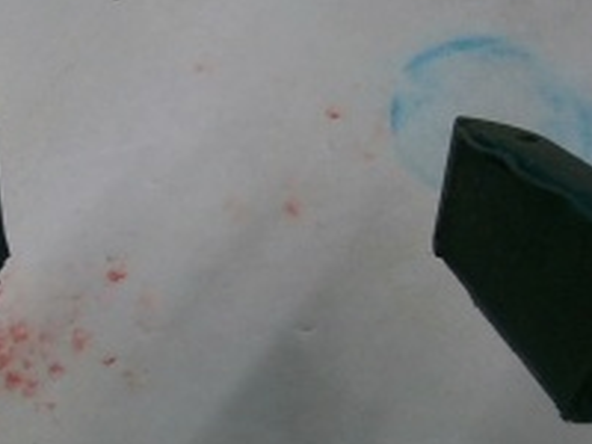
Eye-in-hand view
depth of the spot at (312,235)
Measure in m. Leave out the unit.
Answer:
0.156
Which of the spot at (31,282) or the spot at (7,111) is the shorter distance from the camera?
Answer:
spot at (31,282)
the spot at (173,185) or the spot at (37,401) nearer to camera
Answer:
spot at (37,401)
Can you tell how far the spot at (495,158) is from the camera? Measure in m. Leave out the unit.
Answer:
0.094
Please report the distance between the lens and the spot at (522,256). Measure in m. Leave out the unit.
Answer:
0.091
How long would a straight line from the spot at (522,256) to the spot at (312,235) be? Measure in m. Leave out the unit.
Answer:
0.070
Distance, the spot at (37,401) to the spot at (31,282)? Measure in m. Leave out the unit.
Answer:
0.030
